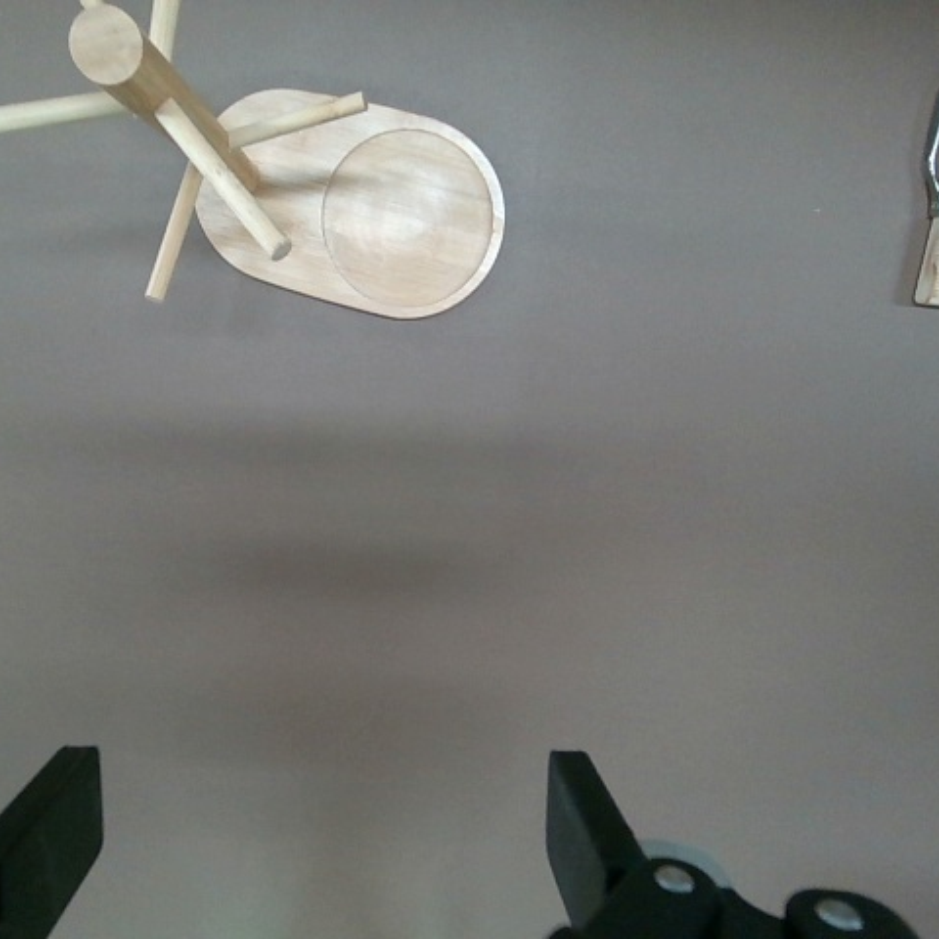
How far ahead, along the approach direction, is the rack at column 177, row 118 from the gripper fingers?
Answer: 140 millimetres
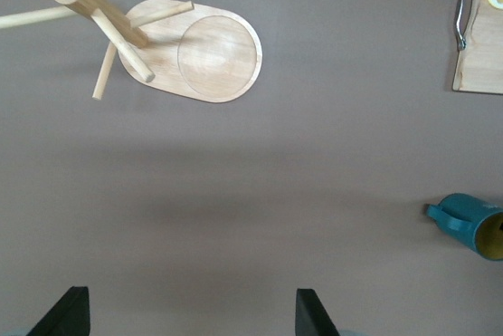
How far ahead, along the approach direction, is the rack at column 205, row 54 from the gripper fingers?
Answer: 380 millimetres
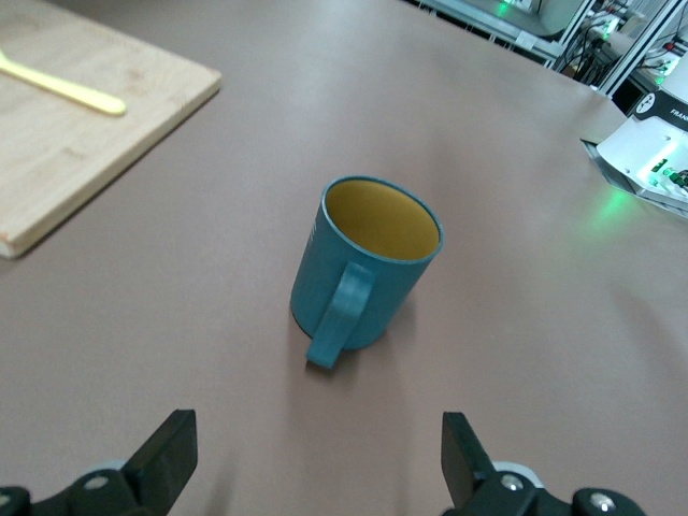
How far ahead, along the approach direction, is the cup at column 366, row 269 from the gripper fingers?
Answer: 74 millimetres
